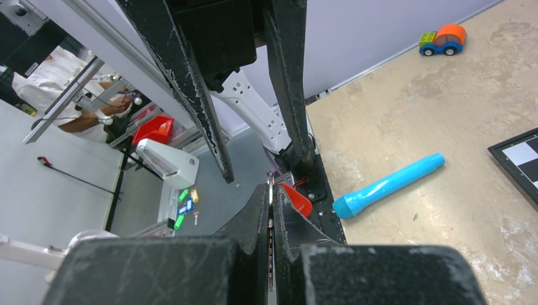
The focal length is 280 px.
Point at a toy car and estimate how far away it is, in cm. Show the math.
Position in the image: (443, 41)
Opposite edges: (442, 27), (443, 53)
Size in the image = sqrt((443 - 442)**2 + (53 - 27)**2) = 26 px
Real size ~ 6.0 cm
Distance = focal length * real size / size in the image = 280 * 6.0 / 26 = 64.6 cm
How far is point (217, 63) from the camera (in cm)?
17.6
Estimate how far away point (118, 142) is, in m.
1.550
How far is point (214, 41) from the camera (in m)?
0.162
